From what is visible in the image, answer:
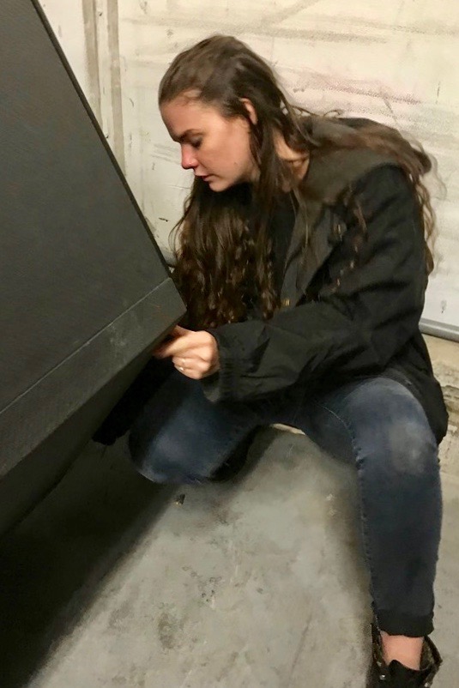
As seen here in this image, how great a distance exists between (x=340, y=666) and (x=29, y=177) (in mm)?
765

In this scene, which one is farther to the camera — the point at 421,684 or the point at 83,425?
the point at 421,684

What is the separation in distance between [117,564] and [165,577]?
8cm

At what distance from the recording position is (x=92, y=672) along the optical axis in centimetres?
82

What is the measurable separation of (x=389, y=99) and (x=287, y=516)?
2.53ft

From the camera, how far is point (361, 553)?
98 centimetres

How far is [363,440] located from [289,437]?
0.46 m

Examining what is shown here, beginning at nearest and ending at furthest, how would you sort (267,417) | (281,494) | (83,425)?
(83,425) → (267,417) → (281,494)

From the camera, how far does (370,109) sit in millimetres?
1100

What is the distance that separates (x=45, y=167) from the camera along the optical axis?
485mm

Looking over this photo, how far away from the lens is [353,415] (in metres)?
0.79

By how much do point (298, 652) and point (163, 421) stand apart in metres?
0.39

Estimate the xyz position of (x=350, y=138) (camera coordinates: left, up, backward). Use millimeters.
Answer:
(-162, 276, -796)

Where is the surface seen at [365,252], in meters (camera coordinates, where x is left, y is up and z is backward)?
(-0.17, 0.12, -0.75)

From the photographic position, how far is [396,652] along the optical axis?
0.79m

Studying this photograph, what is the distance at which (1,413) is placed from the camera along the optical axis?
464mm

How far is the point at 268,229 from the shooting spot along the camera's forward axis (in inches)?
34.8

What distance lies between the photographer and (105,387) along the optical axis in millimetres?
562

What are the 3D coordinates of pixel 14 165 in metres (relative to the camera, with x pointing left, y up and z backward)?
(0.17, 0.14, -0.46)

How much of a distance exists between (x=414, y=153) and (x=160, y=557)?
0.73 m

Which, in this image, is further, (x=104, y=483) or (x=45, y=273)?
(x=104, y=483)

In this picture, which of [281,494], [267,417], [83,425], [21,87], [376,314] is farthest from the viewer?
[281,494]

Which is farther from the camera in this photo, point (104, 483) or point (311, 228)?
point (104, 483)
